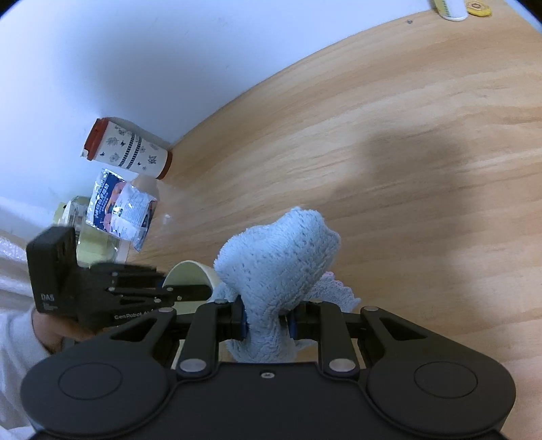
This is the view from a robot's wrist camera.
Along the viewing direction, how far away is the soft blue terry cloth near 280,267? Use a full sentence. The distance from the camera to the soft blue terry cloth near 280,267 is 3.9 in.
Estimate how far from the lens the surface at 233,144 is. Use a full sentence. From the lens, the surface at 233,144 is about 13.3 in away.
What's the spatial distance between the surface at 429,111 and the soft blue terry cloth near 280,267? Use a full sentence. Going straight from the surface at 429,111 to the soft blue terry cloth near 280,267 covers 7.4 in.
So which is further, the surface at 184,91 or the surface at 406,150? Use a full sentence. In this photo, of the surface at 184,91 and the surface at 406,150, the more distant one is the surface at 184,91.
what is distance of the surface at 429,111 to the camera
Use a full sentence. The camera sees the surface at 429,111 at a depth of 6.6 in.
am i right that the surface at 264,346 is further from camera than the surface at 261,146 nope
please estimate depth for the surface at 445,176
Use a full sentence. The surface at 445,176 has a depth from the camera of 6.1 in.
